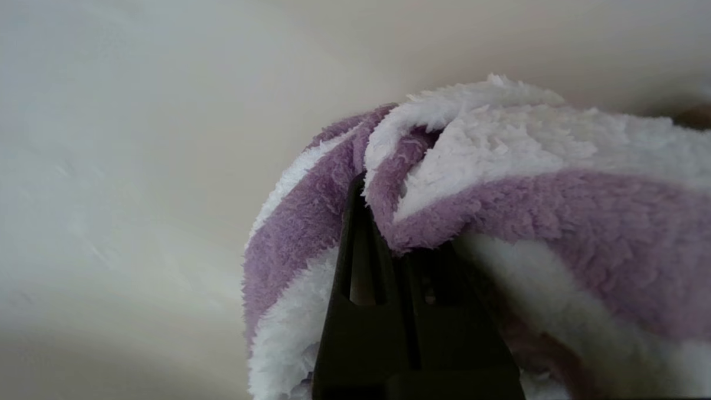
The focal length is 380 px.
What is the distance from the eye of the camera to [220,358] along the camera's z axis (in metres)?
0.187

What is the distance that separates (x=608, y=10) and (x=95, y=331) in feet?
0.819

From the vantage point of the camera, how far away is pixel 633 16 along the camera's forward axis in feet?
0.375

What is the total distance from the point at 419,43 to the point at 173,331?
174 millimetres

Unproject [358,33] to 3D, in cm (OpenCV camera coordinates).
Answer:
(0.1, -6.2, 14.3)

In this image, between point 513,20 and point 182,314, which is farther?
point 182,314

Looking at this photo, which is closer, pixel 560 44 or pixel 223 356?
pixel 560 44

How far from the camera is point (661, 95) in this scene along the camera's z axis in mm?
116

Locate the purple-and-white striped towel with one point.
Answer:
[511,213]

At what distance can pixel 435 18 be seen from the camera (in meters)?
0.134

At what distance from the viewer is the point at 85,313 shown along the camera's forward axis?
18.4 centimetres

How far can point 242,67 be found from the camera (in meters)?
0.158

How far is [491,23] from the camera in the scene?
128 millimetres

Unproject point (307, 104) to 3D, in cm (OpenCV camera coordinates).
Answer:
(-1.9, -3.8, 15.3)

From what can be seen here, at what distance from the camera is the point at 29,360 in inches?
7.08

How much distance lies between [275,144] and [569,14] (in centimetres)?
11.5

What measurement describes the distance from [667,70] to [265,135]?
142 millimetres

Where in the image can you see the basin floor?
[127, 166]
